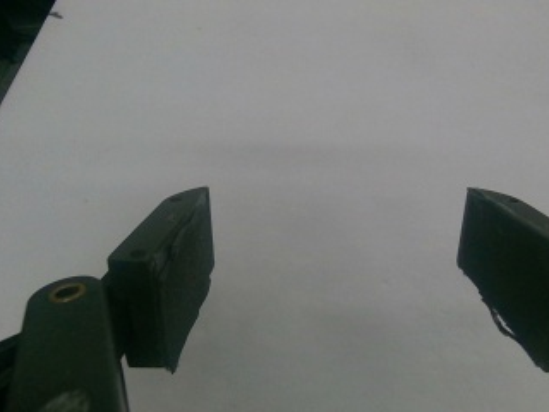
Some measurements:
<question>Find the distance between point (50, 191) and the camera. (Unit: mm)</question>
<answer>149</answer>
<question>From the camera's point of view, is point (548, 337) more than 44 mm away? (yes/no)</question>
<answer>yes</answer>
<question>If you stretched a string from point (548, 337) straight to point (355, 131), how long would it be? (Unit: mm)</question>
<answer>125</answer>
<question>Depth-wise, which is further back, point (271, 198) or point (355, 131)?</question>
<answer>point (355, 131)</answer>
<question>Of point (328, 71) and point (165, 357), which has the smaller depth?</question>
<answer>point (165, 357)</answer>
